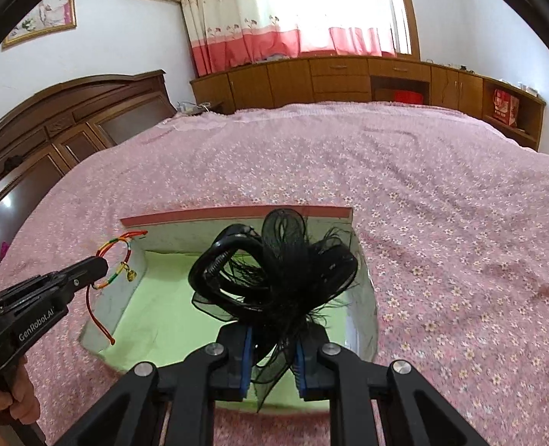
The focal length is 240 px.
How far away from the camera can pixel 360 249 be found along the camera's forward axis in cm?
20.0

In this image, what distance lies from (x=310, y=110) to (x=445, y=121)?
0.58m

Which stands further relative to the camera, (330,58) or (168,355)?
(330,58)

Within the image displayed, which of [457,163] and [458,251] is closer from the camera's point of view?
[458,251]

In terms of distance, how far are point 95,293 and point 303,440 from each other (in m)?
0.33

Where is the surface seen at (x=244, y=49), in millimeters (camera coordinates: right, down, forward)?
(-273, -1690, 1812)

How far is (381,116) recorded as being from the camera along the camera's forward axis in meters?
0.77

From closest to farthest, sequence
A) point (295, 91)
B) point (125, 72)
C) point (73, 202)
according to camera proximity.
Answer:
1. point (73, 202)
2. point (125, 72)
3. point (295, 91)

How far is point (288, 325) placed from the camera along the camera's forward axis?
9.5 centimetres

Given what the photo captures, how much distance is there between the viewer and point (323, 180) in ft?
1.24

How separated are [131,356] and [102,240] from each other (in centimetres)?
29.2

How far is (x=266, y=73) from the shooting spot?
5.971 ft

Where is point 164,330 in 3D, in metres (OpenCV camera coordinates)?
(-0.121, 0.116, 0.218)

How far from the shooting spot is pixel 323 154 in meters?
0.44

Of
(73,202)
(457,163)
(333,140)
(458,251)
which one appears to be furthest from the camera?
(73,202)

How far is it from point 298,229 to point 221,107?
7.061 feet

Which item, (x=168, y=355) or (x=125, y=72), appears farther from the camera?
(x=125, y=72)

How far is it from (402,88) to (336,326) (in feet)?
7.67

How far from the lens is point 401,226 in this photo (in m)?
0.27

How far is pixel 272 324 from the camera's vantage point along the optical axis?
0.10 metres

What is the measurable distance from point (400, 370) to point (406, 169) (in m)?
0.38

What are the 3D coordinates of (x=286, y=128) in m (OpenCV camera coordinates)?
(0.040, -0.320, 0.755)

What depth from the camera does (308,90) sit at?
185.3 cm
